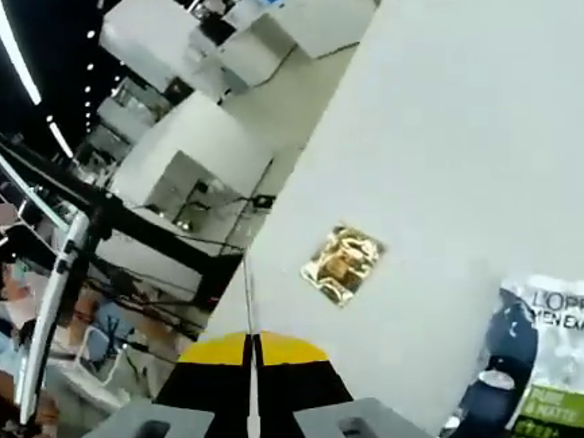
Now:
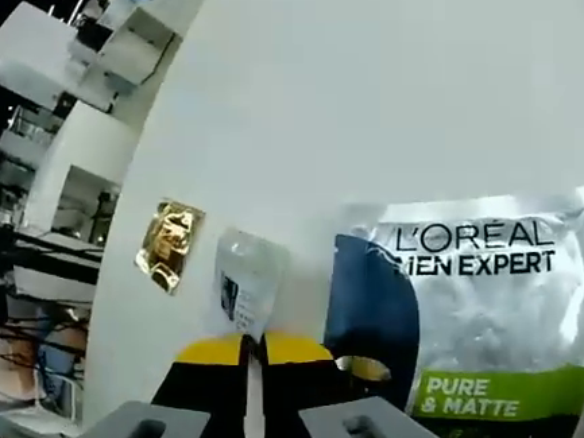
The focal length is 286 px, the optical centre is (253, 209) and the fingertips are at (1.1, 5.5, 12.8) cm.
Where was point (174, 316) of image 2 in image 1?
[341, 327]
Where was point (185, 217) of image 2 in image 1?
[366, 246]
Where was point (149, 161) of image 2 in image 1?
[313, 177]
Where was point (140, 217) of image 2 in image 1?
[306, 231]
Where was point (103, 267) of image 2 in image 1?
[250, 267]
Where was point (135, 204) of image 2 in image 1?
[294, 217]
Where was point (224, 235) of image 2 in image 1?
[401, 267]
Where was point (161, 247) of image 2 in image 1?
[335, 265]
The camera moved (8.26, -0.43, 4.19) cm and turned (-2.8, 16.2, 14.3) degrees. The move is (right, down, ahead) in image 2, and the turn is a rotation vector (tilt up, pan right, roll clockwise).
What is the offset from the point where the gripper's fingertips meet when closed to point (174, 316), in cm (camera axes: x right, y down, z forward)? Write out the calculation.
Same point in image 1: (341, 327)
Lens distortion: too large to triangulate
Depth ≈ 18.1 cm
Right of the camera ≈ -5.4 cm
Down from the camera ≈ 7.3 cm
From the fingertips = (right, down, depth) - fingertips = (-5.4, 7.3, 18.1) - (1.1, 5.5, 12.8) = (-6.5, 1.8, 5.3) cm
Is that point where the fingertips would close? no
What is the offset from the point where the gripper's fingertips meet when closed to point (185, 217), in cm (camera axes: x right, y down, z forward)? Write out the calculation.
Same point in image 1: (366, 246)
Lens distortion: too large to triangulate
Depth ≈ 20.9 cm
Right of the camera = (x - centre x) * depth / focal length = (185 - 253) * 20.9 / 286 = -5.0 cm
Down from the camera = (y - centre y) * depth / focal length = (217 - 209) * 20.9 / 286 = 0.6 cm
From the fingertips = (right, down, depth) - fingertips = (-5.0, 0.6, 20.9) - (1.1, 5.5, 12.8) = (-6.1, -4.9, 8.1) cm
Is that point where the fingertips would close? no
